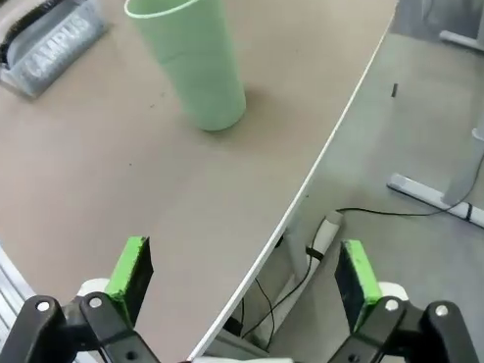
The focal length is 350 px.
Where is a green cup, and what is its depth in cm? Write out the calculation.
Pixel: (215, 89)
Opposite edges: (155, 58), (231, 41)
Size in the image = sqrt((231 - 155)^2 + (58 - 41)^2) = 78 px
Real size: about 7.1 cm
Distance from the camera = focal length * real size / size in the image = 350 * 7.1 / 78 = 31.9 cm
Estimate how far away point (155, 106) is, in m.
0.445
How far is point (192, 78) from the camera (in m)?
0.323
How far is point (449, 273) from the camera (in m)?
0.951
